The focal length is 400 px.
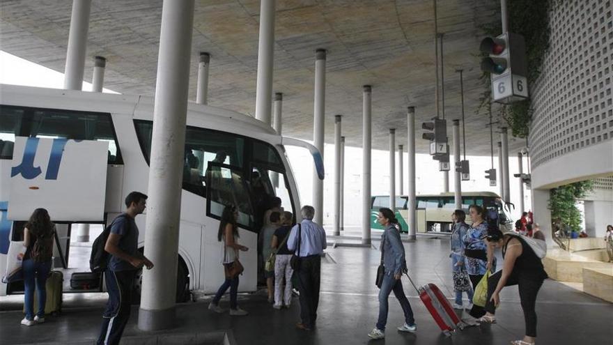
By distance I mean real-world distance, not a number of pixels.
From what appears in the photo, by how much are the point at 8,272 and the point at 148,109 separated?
2974 mm

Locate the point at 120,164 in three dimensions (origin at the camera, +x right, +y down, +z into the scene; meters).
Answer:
(-2.85, -0.12, 6.20)

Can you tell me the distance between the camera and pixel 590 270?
7781 millimetres

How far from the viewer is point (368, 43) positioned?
49.9 feet

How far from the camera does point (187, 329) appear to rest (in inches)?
196

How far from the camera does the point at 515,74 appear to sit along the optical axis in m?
5.70

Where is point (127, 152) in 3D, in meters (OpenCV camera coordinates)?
(-2.76, -0.31, 6.23)

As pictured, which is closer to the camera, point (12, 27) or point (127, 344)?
point (127, 344)

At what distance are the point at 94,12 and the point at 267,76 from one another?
21.6 ft

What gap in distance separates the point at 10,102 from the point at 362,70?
46.5 feet

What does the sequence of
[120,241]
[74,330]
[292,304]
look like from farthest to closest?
[292,304] > [74,330] > [120,241]

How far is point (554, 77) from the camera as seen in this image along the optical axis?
9578mm

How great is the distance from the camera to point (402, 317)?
232 inches

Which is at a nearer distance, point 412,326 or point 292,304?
point 412,326

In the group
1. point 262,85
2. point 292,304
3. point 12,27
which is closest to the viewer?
point 292,304

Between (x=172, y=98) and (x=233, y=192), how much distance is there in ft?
6.51

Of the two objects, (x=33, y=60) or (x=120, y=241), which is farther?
(x=33, y=60)

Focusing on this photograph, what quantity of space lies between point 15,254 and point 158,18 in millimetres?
10125

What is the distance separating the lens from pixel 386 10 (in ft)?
42.3

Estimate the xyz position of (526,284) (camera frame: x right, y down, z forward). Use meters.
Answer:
(2.40, 1.23, 4.41)

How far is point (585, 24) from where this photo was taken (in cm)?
791

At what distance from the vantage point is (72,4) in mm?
12062

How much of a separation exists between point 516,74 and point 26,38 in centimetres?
1625
